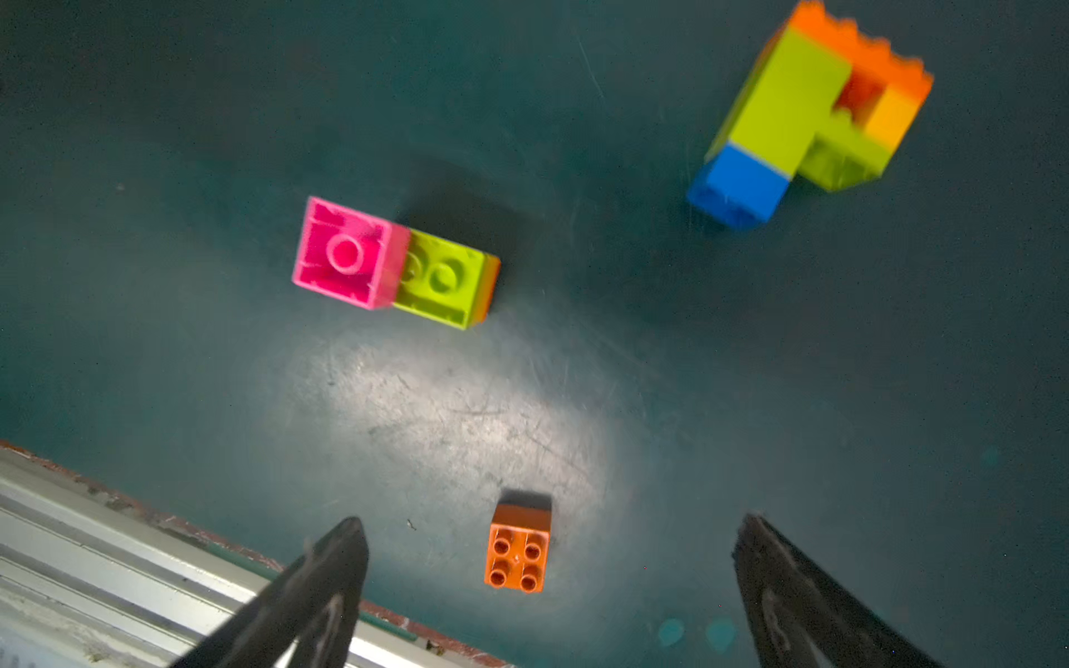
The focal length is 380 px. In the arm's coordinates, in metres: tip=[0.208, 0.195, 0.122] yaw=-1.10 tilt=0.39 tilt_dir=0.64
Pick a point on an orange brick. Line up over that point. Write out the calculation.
Orange brick: pixel (516, 549)
Spot straight below the gripper: (562, 405)
Offset right in the picture ~ -0.024 m
Offset up in the picture ~ -0.070 m
Picture right, in the arm's axes = (cos(yaw), sin(yaw)) = (cos(-1.10), sin(-1.10)) = (0.454, -0.891)
Picture up, in the arm's axes = (-sin(yaw), cos(yaw)) = (0.891, 0.454)
Move = offset right * picture right + offset up * picture up = -0.024 * (0.454, -0.891) + (-0.070) * (0.891, 0.454) = (-0.073, -0.010) m
Target = tip + move = (0.208, 0.195) + (-0.073, -0.010) = (0.135, 0.185) m
Distance to move = sqrt((-0.073)**2 + (-0.010)**2) = 0.074 m
Lined up before the move (within 0.02 m)? 0.074 >= 0.02, so no
